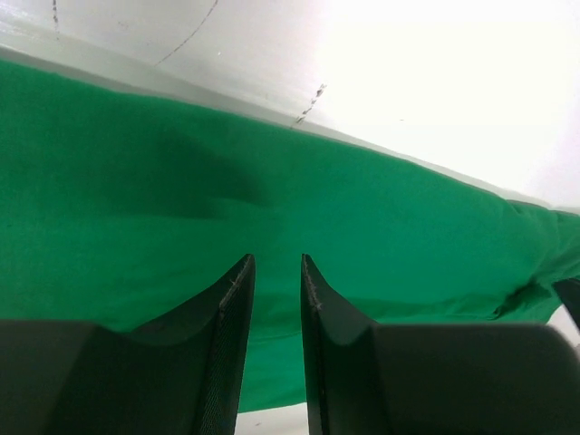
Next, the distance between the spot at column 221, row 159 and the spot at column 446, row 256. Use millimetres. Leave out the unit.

185

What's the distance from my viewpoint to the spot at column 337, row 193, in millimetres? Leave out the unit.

179

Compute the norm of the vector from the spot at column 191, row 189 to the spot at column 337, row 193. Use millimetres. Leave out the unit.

72

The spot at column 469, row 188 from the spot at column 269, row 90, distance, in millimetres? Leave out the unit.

152

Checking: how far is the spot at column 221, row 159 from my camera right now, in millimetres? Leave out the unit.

142

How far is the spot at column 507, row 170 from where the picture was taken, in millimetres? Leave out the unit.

241

